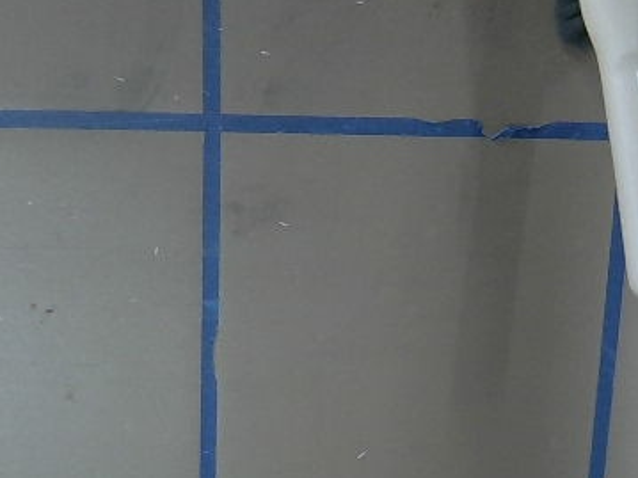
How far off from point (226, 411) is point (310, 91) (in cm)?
19.3

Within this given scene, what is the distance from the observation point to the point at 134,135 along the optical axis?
0.47 m

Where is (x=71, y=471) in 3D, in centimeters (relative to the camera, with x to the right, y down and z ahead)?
(-14.9, 14.0, 48.7)

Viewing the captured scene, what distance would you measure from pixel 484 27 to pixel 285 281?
0.594ft

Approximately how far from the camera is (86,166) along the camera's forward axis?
47.0cm

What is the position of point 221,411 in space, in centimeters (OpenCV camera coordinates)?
(-5.9, 10.3, 48.7)

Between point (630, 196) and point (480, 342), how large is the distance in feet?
0.42

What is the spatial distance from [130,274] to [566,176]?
258 millimetres

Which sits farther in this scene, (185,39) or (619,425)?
(619,425)

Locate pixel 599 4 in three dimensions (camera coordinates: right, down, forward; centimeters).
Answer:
(13.9, -11.6, 42.0)

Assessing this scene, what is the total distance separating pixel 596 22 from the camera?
0.42 metres

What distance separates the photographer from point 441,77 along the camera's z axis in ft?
1.55

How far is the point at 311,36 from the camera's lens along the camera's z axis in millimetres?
468

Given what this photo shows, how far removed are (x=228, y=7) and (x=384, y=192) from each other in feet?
0.44

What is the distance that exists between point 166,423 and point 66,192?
0.482ft

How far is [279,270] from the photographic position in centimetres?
48.0

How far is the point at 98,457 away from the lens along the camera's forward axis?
487mm

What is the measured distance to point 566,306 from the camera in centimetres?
48.8

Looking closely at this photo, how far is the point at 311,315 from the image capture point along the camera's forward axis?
483 millimetres
